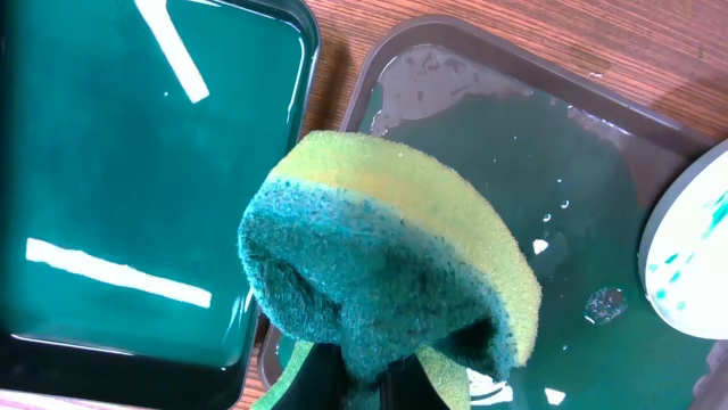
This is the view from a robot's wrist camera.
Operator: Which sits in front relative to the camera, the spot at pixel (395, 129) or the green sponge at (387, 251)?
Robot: green sponge at (387, 251)
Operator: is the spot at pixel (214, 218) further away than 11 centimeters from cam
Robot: yes
